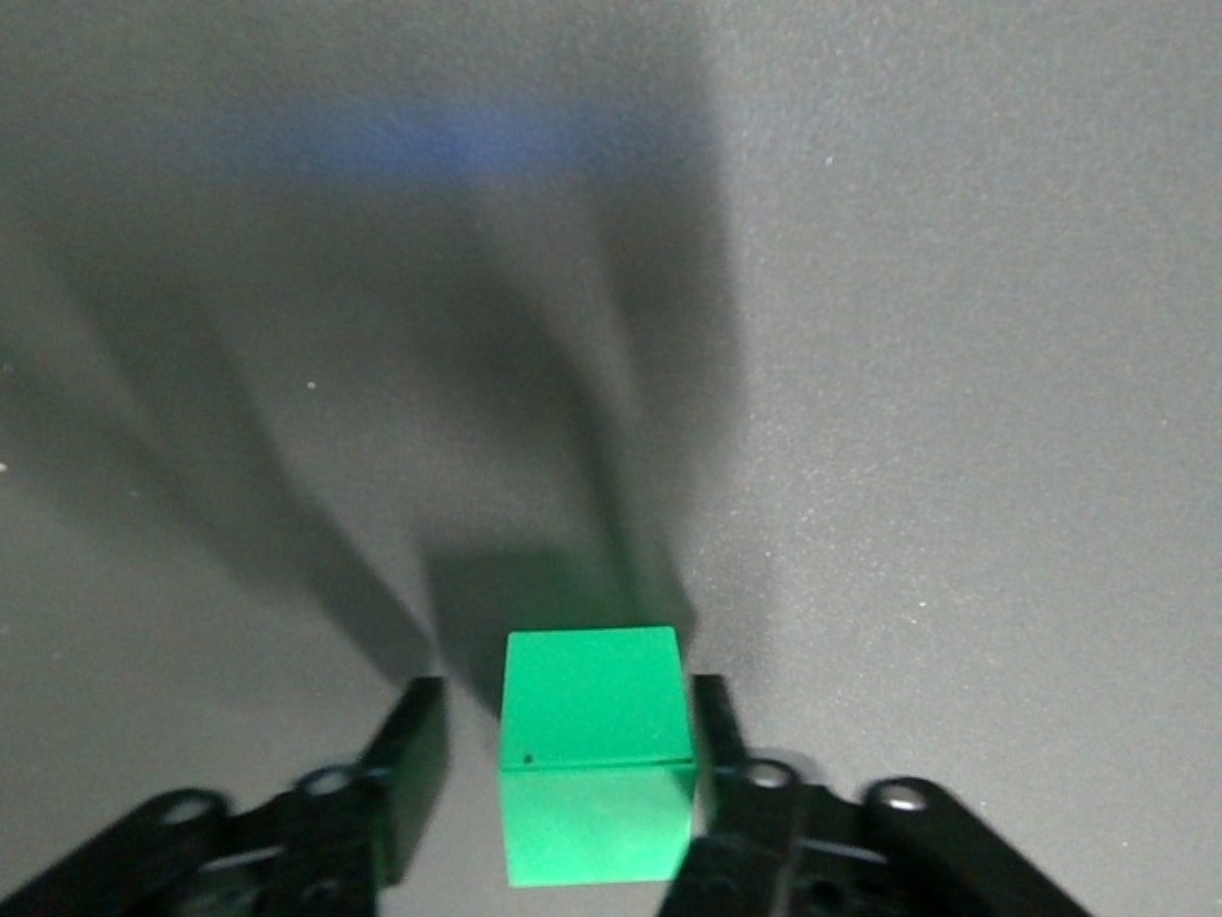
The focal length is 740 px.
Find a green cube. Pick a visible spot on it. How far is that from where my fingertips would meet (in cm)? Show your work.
Where the fingertips would meet: pixel (570, 746), depth: about 16.4 cm
Green cube: pixel (596, 730), depth: about 13.3 cm
Forward = object depth - fingertip depth = 13.3 - 16.4 = -3.1 cm
Right of the fingertips: about 0.7 cm
Down from the fingertips: about -1.5 cm
Straight-line distance = sqrt(forward^2 + right^2 + down^2) = sqrt((-3.1)^2 + 0.7^2 + (-1.5)^2) = 3.5 cm
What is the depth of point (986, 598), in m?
0.159
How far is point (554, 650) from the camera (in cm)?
15.0
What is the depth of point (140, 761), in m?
0.167
